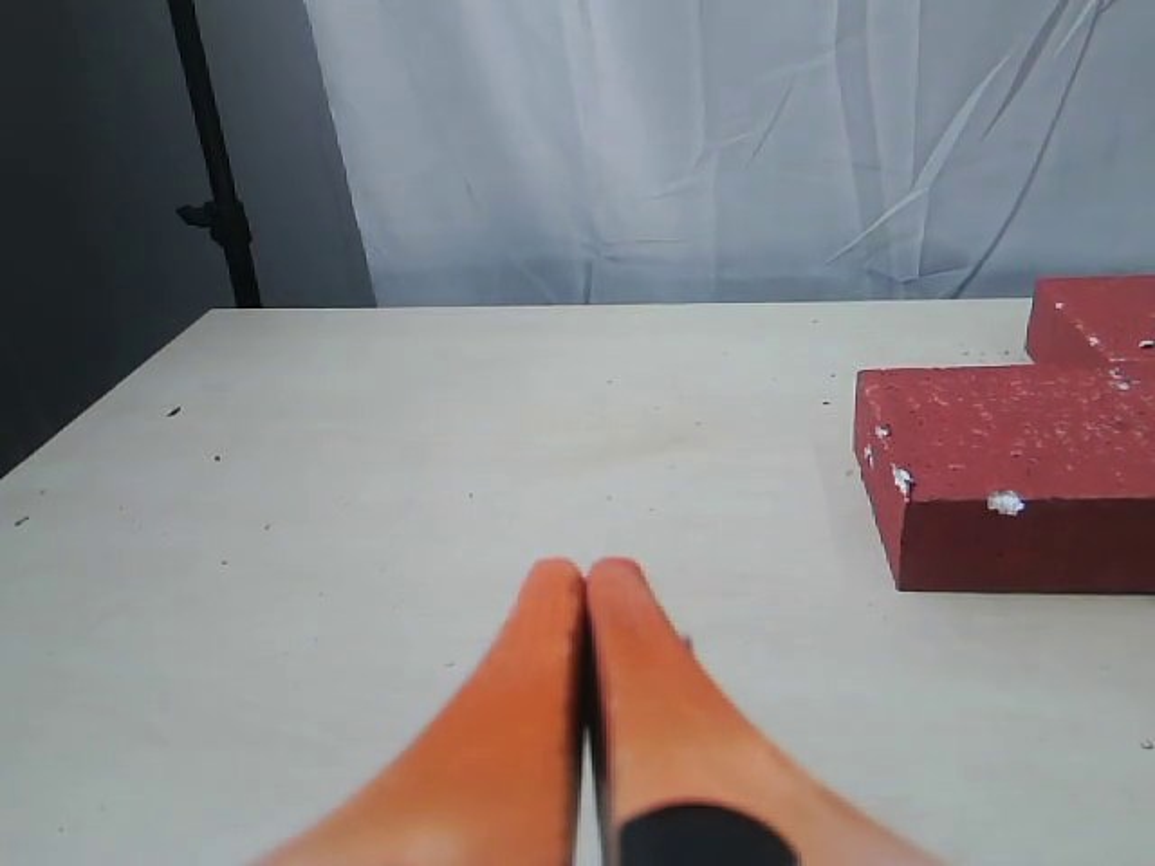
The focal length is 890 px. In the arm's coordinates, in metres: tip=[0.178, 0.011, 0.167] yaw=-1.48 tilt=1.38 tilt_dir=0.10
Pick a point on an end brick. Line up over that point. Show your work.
End brick: at (1011, 466)
Where the gripper would land: below the image
Error right in the image ≈ 0.186 m
Error up in the image ≈ 0.234 m
Image right, in the arm's axes = (cos(yaw), sin(yaw)) = (cos(-1.48), sin(-1.48)) = (0.091, -0.996)
Image up, in the arm's axes = (-sin(yaw), cos(yaw)) = (0.996, 0.091)
Move = error right × image right + error up × image up = 0.186 × (0.091, -0.996) + 0.234 × (0.996, 0.091) = (0.250, -0.164) m
New position = tip + move = (0.178, 0.011) + (0.250, -0.164) = (0.428, -0.153) m
Length of the move = √(0.250² + (-0.164)²) = 0.299 m
Lined up to begin with (within 0.02 m)? 0.299 ≥ 0.02, so no
